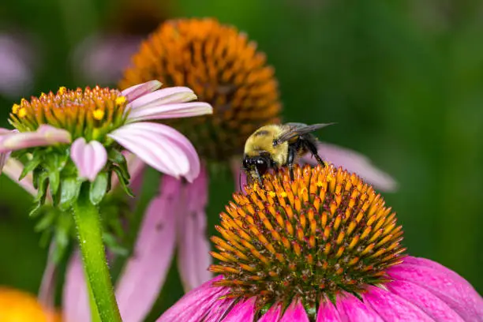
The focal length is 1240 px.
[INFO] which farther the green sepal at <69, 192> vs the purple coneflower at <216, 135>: The purple coneflower
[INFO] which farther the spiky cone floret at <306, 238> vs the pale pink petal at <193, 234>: The pale pink petal
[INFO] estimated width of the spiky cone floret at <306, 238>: 0.031 meters
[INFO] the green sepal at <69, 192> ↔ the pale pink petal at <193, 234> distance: 0.073 meters
